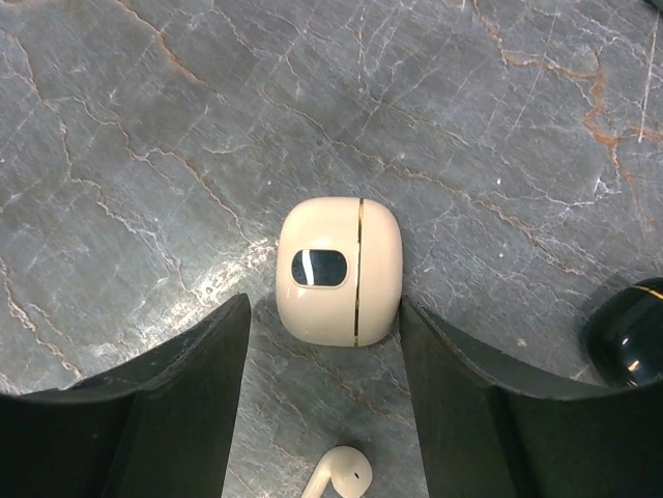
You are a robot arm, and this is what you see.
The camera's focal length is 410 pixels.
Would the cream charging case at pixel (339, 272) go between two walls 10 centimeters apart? Yep
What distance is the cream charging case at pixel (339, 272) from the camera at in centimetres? I'd say 13.6 centimeters.
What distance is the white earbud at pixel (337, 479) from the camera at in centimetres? 14.1 centimeters or so.
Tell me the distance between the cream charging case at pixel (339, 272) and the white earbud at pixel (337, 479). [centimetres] Close to 7.3 centimeters.
